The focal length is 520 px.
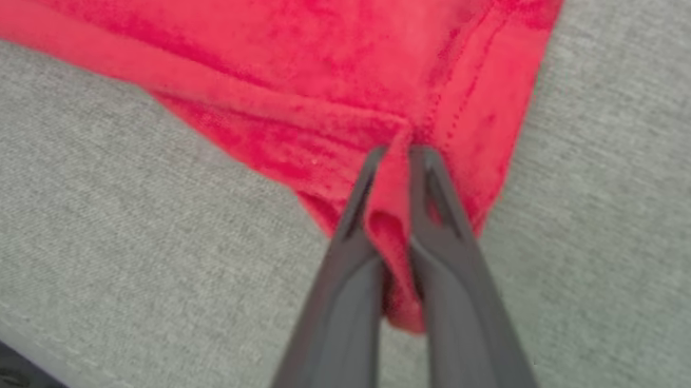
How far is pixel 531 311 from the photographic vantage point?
0.127 m

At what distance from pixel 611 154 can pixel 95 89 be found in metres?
0.140

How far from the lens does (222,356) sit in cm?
13.8

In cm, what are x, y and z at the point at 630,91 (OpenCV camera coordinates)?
(7.3, -2.6, 12.6)

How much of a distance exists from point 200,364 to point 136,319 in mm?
21

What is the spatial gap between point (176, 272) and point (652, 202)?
0.401ft

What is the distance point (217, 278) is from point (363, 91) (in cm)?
6.0

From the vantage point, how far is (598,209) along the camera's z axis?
0.412 feet

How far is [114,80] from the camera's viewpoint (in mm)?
147

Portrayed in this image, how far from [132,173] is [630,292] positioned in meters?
0.131

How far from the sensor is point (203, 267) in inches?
5.49

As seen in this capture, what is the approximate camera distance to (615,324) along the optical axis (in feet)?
0.409

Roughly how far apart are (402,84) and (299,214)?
0.140ft

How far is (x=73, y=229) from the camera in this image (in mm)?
148

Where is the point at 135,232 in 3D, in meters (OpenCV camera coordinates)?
(-0.055, 0.009, 0.144)

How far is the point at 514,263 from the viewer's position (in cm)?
12.8

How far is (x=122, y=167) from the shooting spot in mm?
145

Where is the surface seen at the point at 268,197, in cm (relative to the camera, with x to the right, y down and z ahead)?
(-2.0, 0.0, 13.8)
